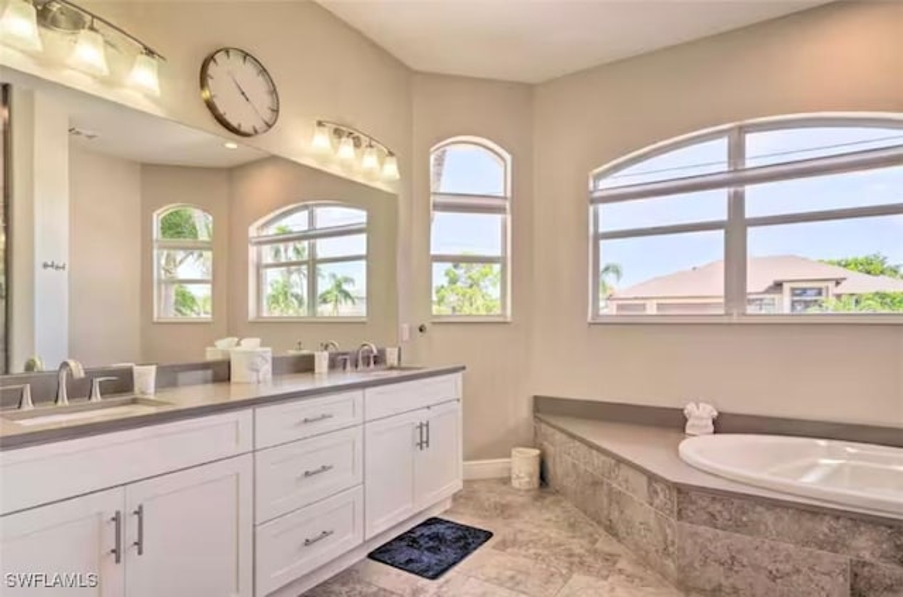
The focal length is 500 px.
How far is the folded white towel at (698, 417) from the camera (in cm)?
316.3
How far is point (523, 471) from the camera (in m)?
3.561
